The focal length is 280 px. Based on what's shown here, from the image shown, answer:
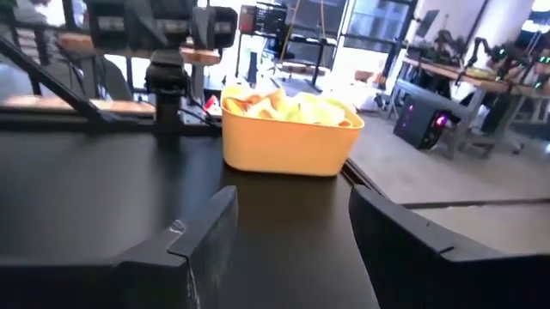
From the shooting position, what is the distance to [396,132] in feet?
11.306

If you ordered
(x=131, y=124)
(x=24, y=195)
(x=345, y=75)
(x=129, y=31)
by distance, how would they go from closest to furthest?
(x=129, y=31) → (x=24, y=195) → (x=131, y=124) → (x=345, y=75)

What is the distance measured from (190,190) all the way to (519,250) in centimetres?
230.6

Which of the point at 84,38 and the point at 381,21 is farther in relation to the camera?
the point at 381,21

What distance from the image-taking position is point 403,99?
3715 millimetres

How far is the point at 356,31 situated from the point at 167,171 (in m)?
4.414

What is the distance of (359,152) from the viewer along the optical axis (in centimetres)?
286.5

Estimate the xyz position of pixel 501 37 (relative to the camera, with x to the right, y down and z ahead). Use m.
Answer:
(2.778, -1.433, 3.375)

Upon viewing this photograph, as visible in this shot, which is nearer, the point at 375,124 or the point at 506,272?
the point at 506,272

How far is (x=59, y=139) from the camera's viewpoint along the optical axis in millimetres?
551

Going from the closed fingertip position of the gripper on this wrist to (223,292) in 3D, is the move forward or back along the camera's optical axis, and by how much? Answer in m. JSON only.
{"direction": "forward", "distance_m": 0.205}

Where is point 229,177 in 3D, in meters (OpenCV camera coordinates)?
(-0.084, 0.043, 0.525)

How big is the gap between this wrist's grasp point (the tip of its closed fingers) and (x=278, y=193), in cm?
39.9

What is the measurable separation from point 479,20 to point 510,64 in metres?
1.109

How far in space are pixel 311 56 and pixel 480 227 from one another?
3155 millimetres

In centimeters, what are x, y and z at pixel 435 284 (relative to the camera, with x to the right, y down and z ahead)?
(3.5, 2.8, 6.0)

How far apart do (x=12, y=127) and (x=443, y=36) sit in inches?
170.38

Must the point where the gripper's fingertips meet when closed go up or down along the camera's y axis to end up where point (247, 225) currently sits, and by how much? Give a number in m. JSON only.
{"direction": "down", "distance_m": 0.088}

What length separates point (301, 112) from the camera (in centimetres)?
52.1

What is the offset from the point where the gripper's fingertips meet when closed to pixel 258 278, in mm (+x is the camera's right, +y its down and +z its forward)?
(-30, 133, 229)

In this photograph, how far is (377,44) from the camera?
14.239ft

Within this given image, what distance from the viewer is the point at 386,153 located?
2952mm

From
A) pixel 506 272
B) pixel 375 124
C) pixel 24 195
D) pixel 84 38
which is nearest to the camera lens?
pixel 506 272

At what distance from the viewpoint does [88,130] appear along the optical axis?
60.2cm

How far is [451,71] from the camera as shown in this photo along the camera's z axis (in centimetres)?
304.0

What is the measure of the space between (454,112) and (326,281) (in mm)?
3283

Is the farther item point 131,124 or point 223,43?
point 131,124
